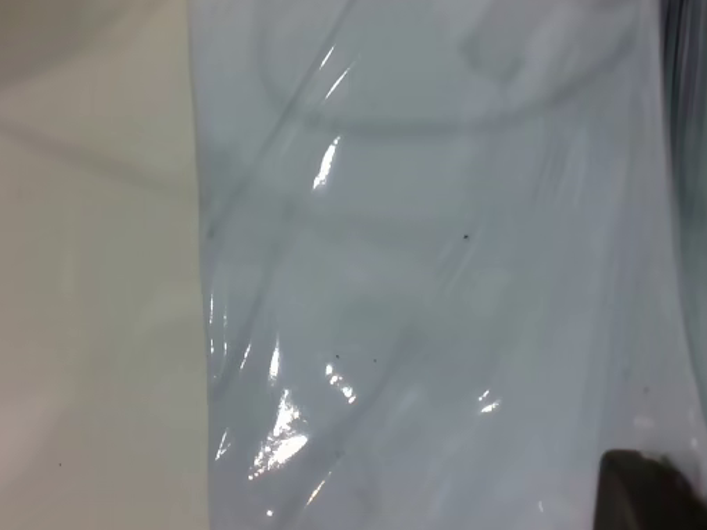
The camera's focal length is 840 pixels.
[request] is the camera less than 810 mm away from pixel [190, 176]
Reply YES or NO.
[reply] YES
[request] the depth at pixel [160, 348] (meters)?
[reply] 0.315 m.
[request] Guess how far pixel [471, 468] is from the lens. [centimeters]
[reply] Roughly 24.0 cm from the viewpoint.
